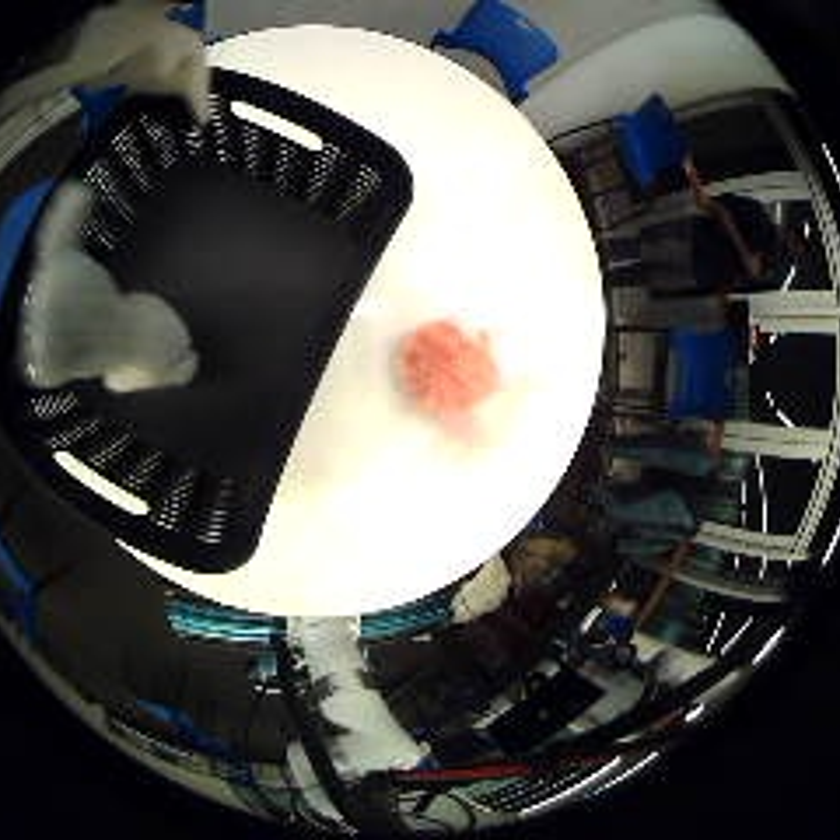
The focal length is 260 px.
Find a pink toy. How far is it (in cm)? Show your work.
Location: (449, 369)
Opposite edges: (398, 350), (492, 397)
Size in the image = sqrt((492 - 398)**2 + (397 - 350)**2) = 105 px
Real size ~ 11.3 cm
Distance = focal length * real size / size in the image = 260 * 11.3 / 105 = 28.0 cm
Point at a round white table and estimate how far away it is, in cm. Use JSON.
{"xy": [509, 190], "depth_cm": 39.7}
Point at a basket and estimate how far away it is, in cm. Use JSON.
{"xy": [365, 187], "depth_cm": 22.4}
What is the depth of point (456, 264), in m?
0.35
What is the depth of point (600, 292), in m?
0.52
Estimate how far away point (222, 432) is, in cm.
24.0
